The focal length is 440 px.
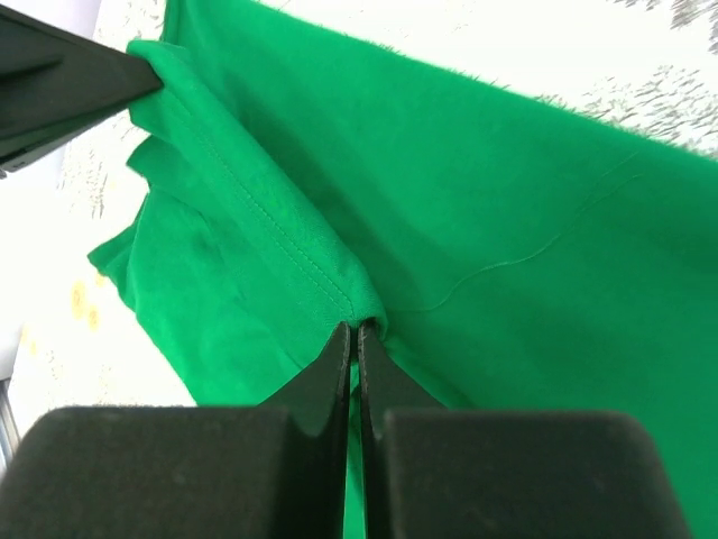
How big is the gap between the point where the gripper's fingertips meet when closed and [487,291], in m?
0.050

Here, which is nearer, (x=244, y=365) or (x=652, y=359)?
(x=652, y=359)

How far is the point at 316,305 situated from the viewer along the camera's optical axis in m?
0.177

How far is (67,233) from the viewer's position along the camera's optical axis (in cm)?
43.4

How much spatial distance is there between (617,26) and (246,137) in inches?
5.51

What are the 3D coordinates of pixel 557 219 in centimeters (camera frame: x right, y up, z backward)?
(6.4, 1.8, -14.3)

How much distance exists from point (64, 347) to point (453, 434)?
0.501 meters

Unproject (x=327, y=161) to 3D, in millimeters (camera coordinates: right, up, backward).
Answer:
(-15, 53, -206)

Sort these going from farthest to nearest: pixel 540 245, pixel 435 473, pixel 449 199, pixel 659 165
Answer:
pixel 449 199 > pixel 540 245 > pixel 659 165 > pixel 435 473

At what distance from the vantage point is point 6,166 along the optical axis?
18.9 centimetres

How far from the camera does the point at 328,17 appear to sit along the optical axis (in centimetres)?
21.7

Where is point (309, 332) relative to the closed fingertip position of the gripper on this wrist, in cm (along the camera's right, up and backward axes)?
(-2.0, -0.6, -4.3)

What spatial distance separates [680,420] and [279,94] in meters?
0.213

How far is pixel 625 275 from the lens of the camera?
13.1 centimetres

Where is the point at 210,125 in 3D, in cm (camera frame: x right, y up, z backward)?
(-6.4, 6.4, -18.8)

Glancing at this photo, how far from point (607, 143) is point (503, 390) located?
8.7cm

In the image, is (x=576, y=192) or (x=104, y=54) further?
(x=104, y=54)

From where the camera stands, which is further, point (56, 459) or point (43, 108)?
point (43, 108)

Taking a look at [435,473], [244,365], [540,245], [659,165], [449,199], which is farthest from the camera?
[244,365]

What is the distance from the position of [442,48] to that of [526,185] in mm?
71

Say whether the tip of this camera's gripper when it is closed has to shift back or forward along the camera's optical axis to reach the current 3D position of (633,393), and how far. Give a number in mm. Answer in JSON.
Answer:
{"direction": "back", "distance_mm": 21}

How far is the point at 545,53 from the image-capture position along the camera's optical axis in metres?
0.151

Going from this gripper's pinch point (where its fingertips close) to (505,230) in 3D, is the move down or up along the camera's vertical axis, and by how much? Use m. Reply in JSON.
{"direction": "up", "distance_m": 0.034}

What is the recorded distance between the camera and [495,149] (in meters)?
0.156

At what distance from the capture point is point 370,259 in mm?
190

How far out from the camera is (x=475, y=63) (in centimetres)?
16.8

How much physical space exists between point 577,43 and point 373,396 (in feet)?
0.449
